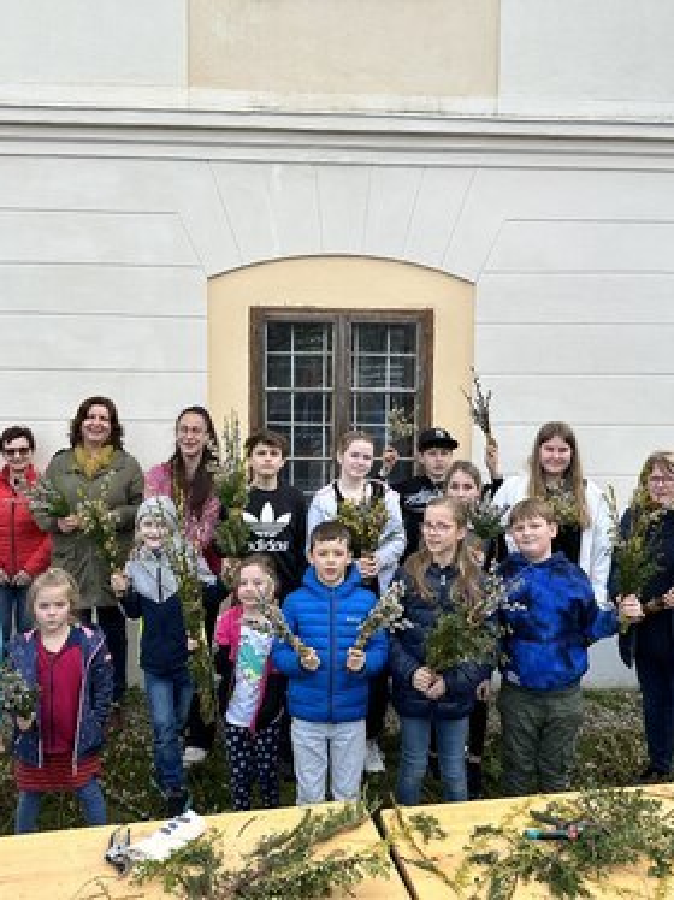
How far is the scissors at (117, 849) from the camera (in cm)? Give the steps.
Opposite edges: (122, 825), (118, 874)
True span across the line of sight ≈ 12.6 cm
Span in pixels = √((122 − 118)² + (874 − 825)²) = 49 px
Focal length ≈ 960 px
Distance = focal length × true span ÷ span in pixels = 960 × 12.6 ÷ 49 = 246.9 cm
